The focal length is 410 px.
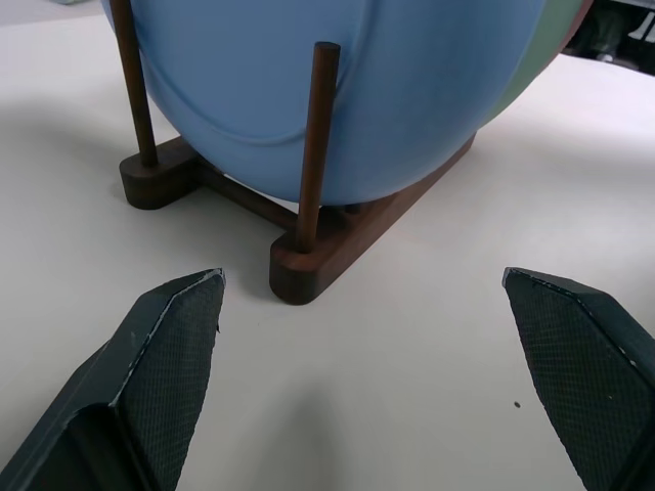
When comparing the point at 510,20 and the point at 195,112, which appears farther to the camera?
the point at 195,112

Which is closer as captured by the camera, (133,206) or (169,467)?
(169,467)

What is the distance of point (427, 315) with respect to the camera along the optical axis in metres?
0.176

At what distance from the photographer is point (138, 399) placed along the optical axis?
6.0 cm

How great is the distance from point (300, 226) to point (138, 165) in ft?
0.326

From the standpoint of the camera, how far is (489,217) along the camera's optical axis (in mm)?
241

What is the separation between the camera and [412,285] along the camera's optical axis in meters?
0.190

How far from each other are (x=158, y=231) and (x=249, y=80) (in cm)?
8.9

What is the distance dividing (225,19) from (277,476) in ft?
0.486

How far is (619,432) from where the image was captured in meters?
0.063

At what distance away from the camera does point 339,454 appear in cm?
12.5

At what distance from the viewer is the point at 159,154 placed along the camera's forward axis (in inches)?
8.28

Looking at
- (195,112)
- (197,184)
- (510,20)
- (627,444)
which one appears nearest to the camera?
(627,444)

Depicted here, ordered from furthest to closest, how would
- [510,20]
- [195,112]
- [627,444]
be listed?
[195,112] > [510,20] > [627,444]

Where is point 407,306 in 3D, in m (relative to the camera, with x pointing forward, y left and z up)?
(0.179, -0.035, -0.026)

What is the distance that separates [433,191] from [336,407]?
0.161 m

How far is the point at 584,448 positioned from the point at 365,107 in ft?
0.342

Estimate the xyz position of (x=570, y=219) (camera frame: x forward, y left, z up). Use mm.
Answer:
(252, -152, 18)

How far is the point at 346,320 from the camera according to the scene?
168mm

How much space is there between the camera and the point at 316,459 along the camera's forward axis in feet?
0.405

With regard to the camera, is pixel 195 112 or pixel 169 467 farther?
pixel 195 112

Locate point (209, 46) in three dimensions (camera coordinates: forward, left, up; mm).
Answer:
(148, 43, 74)
